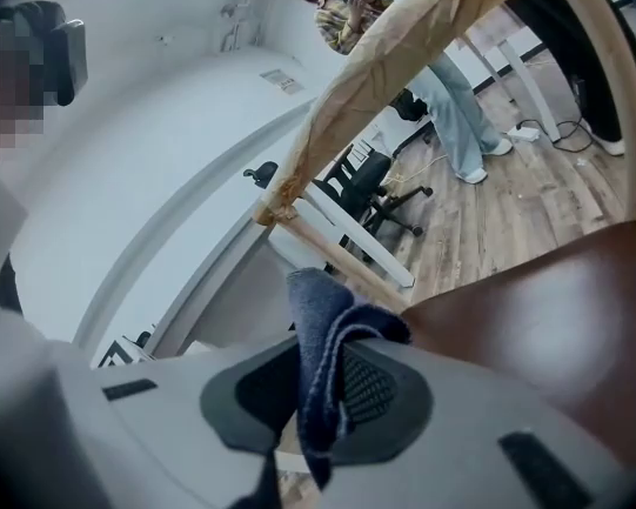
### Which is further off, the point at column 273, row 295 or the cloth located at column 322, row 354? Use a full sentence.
In terms of distance to the camera, between the point at column 273, row 295 and the cloth located at column 322, row 354 the larger belongs to the point at column 273, row 295.

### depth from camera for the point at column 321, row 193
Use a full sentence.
The point at column 321, row 193 sits 26.0 in from the camera.

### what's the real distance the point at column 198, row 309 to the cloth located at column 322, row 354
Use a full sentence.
The actual distance between the point at column 198, row 309 and the cloth located at column 322, row 354 is close to 19.0 in.

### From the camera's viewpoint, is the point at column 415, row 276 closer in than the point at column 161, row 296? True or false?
true

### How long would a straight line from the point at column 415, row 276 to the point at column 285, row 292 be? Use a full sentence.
The actual distance between the point at column 415, row 276 and the point at column 285, row 292 is close to 42.0 in.

